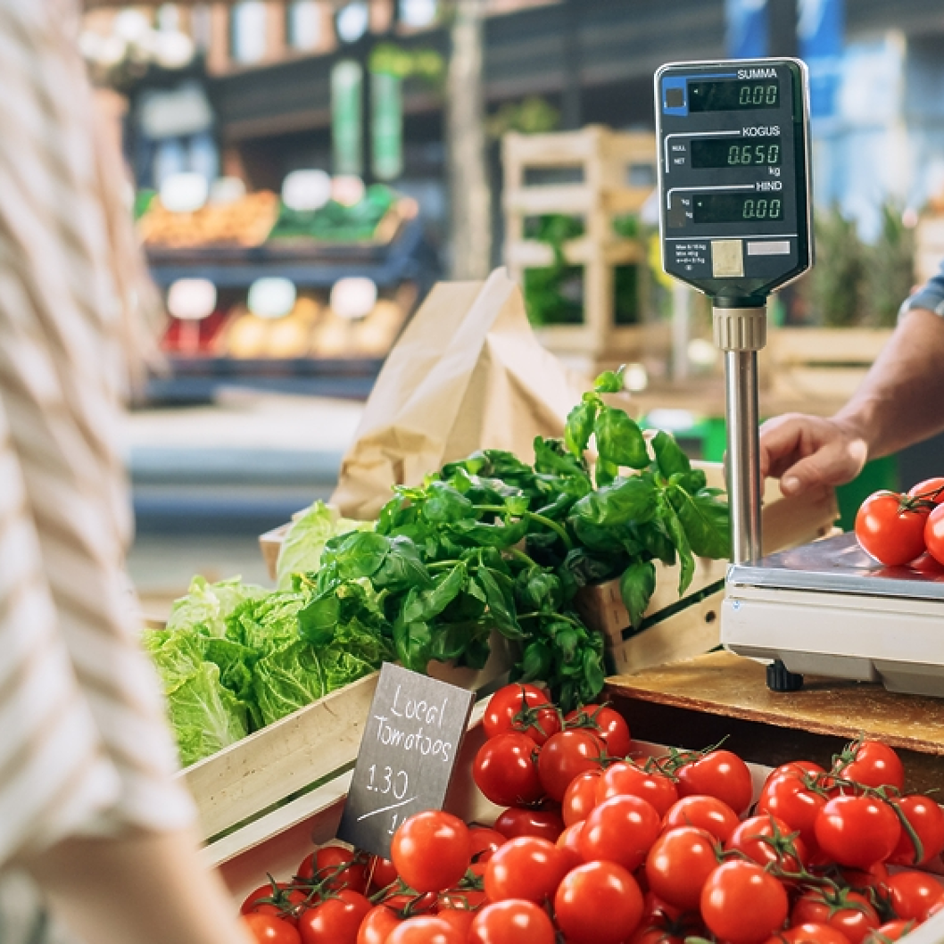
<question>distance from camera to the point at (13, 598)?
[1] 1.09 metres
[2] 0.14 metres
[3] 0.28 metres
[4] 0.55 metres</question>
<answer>1</answer>
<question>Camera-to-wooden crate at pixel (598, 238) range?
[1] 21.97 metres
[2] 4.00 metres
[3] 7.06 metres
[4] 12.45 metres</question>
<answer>2</answer>
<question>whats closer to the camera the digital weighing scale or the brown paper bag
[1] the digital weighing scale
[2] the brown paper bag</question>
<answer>1</answer>
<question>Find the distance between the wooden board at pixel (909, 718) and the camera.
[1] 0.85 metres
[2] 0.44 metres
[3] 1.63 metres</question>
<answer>3</answer>
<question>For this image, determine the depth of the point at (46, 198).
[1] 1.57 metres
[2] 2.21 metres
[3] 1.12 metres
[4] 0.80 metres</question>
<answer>3</answer>
